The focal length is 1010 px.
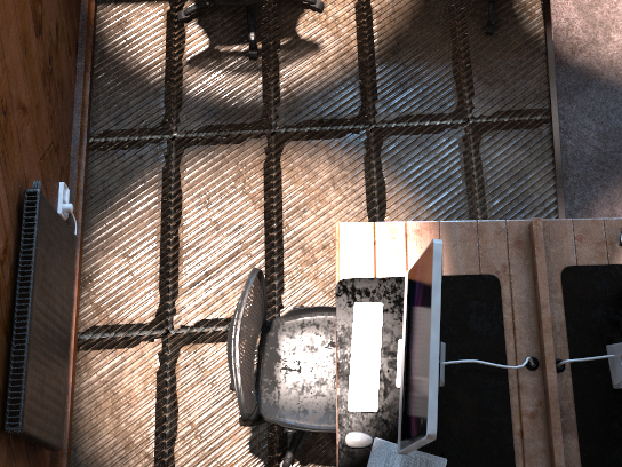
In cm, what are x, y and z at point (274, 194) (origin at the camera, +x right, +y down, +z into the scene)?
(-18, -20, 520)

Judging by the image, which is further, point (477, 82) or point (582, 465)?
point (477, 82)

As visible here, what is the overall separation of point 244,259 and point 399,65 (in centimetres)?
134

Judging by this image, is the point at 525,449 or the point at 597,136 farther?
the point at 597,136

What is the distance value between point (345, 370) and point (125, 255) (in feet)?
4.98

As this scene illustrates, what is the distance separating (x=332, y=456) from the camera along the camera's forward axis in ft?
15.6

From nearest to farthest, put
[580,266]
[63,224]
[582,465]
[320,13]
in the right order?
[582,465] < [580,266] < [63,224] < [320,13]

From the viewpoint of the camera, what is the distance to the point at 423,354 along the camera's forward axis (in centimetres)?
366

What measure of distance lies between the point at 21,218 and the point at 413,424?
6.23ft

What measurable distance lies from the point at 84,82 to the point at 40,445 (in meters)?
1.91

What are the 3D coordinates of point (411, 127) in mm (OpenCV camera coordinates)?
(524, -554, 5269)

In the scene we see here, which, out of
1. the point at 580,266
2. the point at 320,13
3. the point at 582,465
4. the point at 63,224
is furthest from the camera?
the point at 320,13

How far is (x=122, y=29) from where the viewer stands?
5.55 meters

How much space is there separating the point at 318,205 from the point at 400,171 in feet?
1.51

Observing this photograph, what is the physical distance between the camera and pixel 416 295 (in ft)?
12.7

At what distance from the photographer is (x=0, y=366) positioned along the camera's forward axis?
411 cm

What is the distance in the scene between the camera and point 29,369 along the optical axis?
4.18m

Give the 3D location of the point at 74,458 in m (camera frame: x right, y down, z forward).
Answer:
(-1.07, 1.02, 4.82)

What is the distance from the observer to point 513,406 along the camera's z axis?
405cm

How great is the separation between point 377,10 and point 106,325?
219cm

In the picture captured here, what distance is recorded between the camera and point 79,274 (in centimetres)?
507

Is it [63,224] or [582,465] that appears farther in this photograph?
[63,224]

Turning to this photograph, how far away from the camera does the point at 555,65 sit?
533 centimetres
